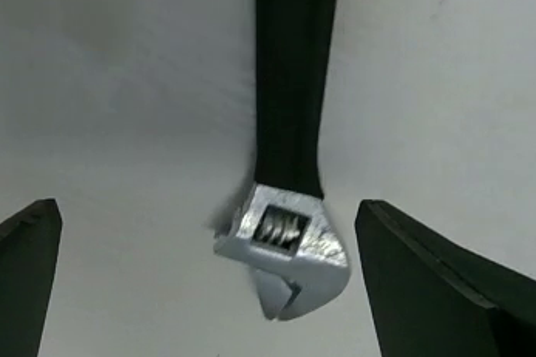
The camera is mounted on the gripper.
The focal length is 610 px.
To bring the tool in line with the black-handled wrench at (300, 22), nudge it right.
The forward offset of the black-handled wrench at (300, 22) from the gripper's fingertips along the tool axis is 0.052 meters.
